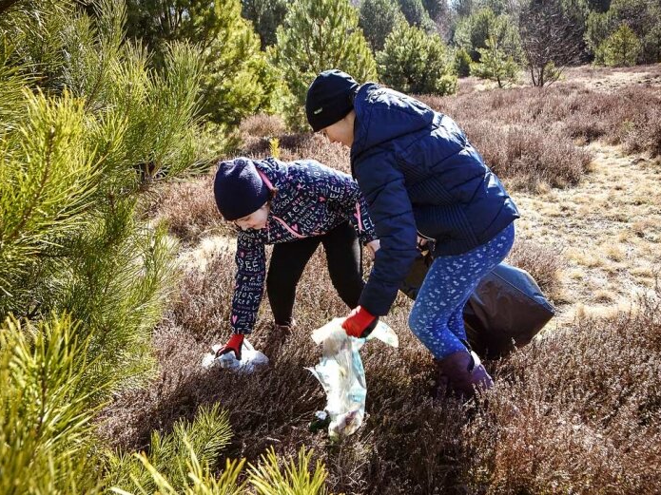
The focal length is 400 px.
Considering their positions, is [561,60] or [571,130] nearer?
[571,130]

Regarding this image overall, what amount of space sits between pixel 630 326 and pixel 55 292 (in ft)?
10.5

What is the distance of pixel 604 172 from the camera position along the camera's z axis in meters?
6.19

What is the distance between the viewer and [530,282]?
239 cm

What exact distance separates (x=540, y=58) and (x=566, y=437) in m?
19.2

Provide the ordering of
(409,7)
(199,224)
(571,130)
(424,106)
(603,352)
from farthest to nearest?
(409,7), (571,130), (199,224), (603,352), (424,106)

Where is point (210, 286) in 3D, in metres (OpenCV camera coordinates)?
(-1.01, 0.33, 3.41)

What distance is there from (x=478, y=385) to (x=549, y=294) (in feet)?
6.05

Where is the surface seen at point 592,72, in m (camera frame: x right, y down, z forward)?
(14.49, -9.65, 22.05)

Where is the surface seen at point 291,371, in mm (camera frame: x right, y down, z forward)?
(-233, 741, 2420)

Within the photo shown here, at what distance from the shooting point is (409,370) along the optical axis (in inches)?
99.4

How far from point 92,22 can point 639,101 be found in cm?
1220

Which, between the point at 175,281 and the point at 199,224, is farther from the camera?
the point at 199,224

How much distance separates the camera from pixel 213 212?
16.5 feet

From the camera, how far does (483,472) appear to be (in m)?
1.77

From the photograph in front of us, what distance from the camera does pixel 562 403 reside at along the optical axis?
2187 mm

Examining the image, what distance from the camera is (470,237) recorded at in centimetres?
179

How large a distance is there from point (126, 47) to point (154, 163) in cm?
38

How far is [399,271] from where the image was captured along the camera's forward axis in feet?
5.22

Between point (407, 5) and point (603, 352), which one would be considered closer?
point (603, 352)

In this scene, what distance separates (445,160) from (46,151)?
4.57 ft

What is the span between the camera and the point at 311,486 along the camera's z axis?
58 cm

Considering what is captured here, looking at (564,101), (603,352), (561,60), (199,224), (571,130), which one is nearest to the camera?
(603,352)
